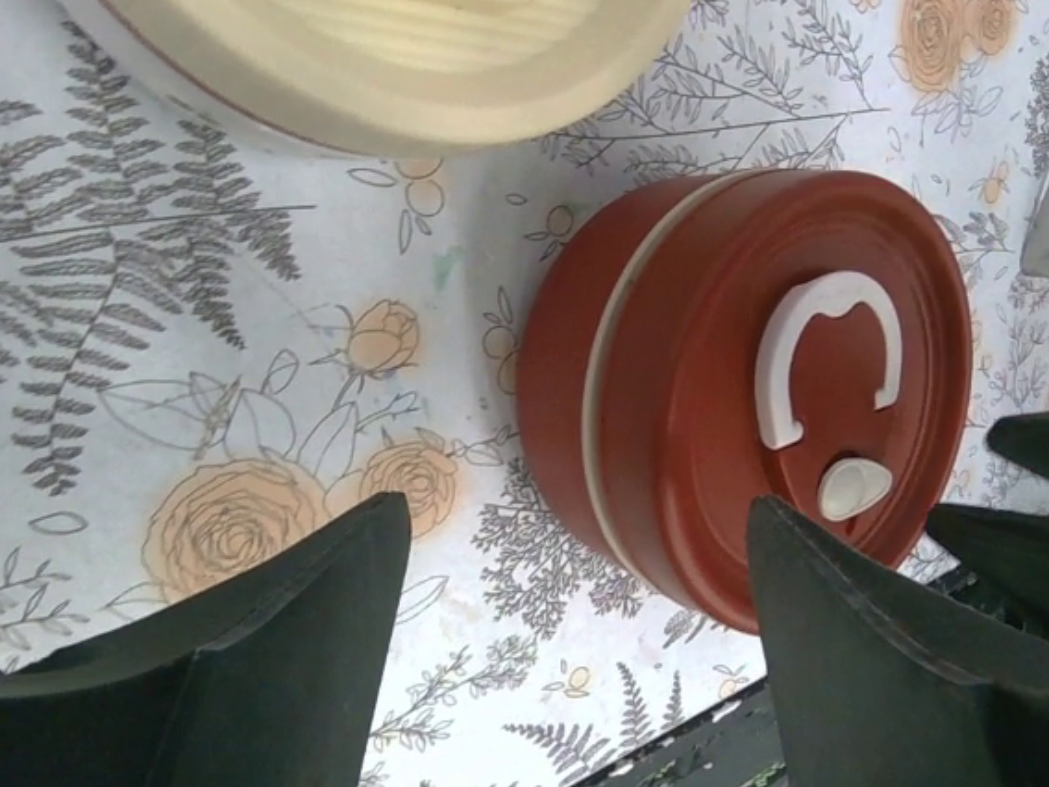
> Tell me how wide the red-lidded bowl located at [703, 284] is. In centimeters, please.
12.4 centimeters.
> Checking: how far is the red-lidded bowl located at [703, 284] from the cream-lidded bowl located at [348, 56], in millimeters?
81 millimeters.
